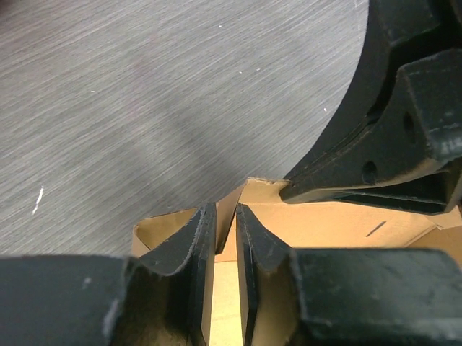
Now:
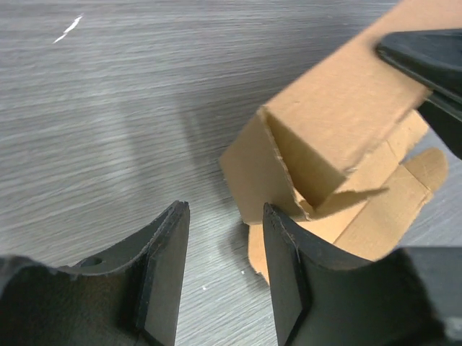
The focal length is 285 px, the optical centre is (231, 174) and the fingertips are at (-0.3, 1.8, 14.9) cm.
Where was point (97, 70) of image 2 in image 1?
[67, 218]
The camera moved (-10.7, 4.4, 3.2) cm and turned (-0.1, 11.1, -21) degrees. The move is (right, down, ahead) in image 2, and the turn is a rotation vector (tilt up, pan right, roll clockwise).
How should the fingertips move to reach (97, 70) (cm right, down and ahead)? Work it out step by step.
Same point in image 1: (67, 218)
Lens distortion: small
With the camera's turn undone = (67, 218) rotated by (0.1, -11.1, 21) degrees = (-22, 142)
Parallax in x = -22 - 97 = -119 px
Pixels from centre = -22 - 231 = -253 px
Depth = (focal length * move right - pixels from centre * move ahead) / parallax = (285 * (-10.7) - (-253) * 3.2) / (-119) = (-3049.5 - (-809.6)) / (-119) = -2239.9 / (-119) = 18.8 cm
Right of the camera: about -9.0 cm
Down from the camera: about -7.0 cm
Offset = (right, down, depth) - fingertips = (-9.0, -7.0, 18.8) - (-0.3, 1.8, 14.9) = (-8.7, -8.8, 3.9) cm
Is that point where the fingertips would close? no
